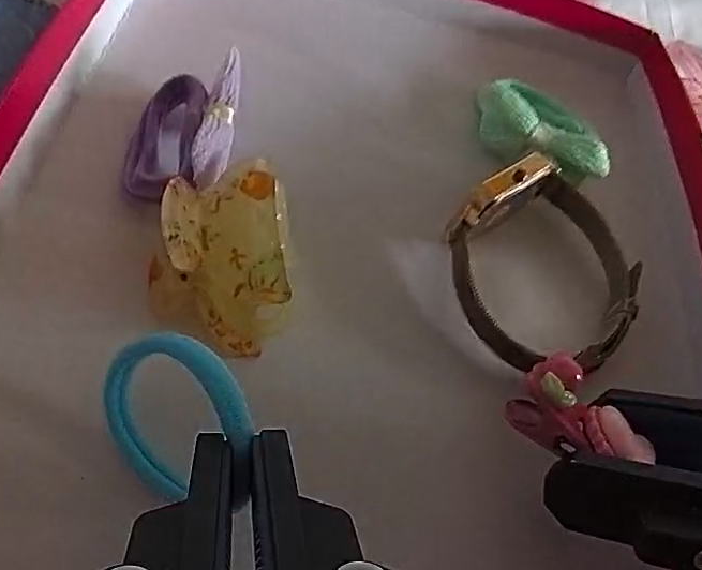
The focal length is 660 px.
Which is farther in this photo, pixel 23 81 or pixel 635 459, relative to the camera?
pixel 23 81

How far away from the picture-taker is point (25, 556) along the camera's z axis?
11.8 centimetres

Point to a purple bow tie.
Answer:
[185, 124]

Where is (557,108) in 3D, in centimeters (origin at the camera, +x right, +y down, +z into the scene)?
(7.4, -6.0, 21.8)

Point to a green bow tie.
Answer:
[544,119]

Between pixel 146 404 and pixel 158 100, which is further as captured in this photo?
pixel 158 100

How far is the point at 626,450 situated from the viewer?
0.437 ft

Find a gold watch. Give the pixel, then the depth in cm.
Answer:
(544, 248), 19.5 cm

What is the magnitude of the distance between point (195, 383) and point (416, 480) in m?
0.056

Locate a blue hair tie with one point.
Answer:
(169,408)

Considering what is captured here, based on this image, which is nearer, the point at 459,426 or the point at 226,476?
the point at 226,476

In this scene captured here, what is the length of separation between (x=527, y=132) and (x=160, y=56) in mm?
120

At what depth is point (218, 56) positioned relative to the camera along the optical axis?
207 millimetres

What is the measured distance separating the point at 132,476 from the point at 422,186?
0.117 m

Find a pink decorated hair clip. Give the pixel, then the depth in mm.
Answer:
(555,398), 139 mm

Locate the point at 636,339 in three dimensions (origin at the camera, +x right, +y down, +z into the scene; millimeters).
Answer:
(86, 16, 184)

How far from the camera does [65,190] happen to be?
16.6cm

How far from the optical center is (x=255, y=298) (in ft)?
0.484

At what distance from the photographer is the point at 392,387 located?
16.1 centimetres

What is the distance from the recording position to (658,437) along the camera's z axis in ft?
0.455

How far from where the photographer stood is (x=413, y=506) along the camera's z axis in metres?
0.146

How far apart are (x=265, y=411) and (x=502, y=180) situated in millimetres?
87
